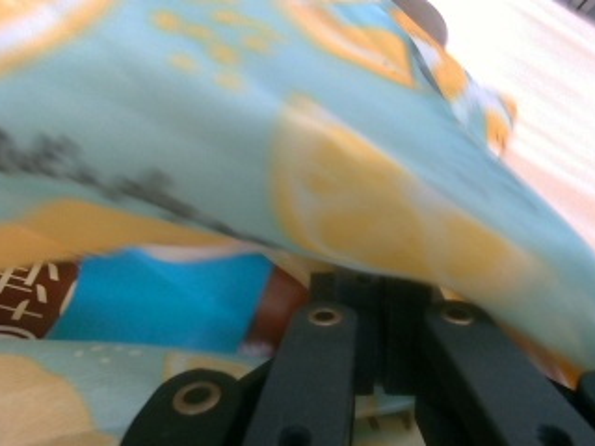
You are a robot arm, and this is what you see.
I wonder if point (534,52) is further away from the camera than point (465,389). Yes.
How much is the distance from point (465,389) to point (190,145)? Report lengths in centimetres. 10.1 cm.
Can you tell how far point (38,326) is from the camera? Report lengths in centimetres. 12.9 cm.
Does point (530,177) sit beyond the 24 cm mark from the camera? No.
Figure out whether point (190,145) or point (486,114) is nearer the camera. Point (190,145).
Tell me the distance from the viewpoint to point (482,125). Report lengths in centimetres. 18.4 cm.
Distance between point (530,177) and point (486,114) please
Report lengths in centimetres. 3.9 cm.
